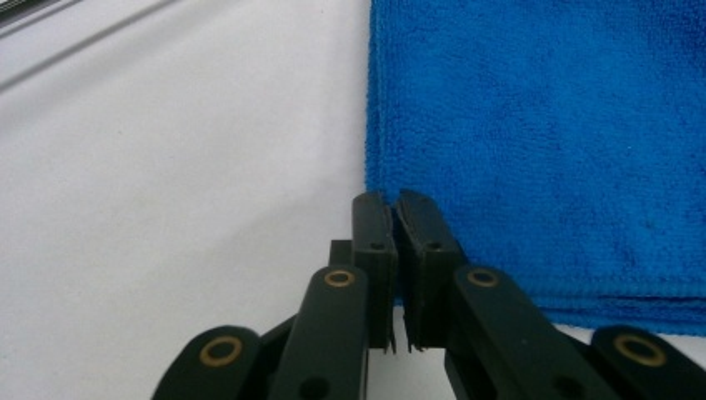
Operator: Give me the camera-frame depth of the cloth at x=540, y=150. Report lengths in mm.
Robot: 125 mm from the camera.
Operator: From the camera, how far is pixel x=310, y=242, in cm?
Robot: Close to 12.1 cm.
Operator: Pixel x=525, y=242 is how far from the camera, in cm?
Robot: 10.8 cm, roughly.
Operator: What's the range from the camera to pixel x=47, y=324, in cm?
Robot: Maybe 10.4 cm.
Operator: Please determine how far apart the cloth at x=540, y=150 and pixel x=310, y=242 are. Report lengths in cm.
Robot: Somewhere around 8.5 cm.
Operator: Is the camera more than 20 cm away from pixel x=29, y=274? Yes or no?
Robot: No
